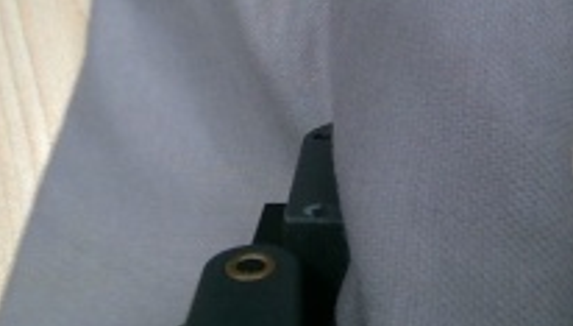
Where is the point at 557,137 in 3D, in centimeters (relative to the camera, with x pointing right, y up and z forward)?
(3.3, 0.3, 7.0)

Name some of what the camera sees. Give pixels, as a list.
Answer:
- grey cloth [440, 43]

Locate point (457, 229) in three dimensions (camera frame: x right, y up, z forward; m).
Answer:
(0.020, -0.008, 0.069)

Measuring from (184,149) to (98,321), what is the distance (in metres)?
0.05

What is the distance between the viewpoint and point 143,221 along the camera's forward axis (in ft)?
0.55

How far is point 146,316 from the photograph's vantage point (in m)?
0.15

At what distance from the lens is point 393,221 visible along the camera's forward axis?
73mm

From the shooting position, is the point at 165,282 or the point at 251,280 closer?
the point at 251,280

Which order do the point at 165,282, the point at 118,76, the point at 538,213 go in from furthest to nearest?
the point at 118,76 > the point at 165,282 > the point at 538,213

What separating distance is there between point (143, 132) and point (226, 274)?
0.359 feet

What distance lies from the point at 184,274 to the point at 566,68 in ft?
0.36

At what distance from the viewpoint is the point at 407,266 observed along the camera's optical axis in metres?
0.07

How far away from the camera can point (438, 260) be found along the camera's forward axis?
0.07 metres

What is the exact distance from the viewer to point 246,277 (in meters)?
0.07

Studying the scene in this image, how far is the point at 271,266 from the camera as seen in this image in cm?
7.4

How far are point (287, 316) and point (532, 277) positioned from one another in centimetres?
2.8

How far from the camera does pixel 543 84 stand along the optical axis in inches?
2.77

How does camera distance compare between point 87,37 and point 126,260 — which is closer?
point 126,260
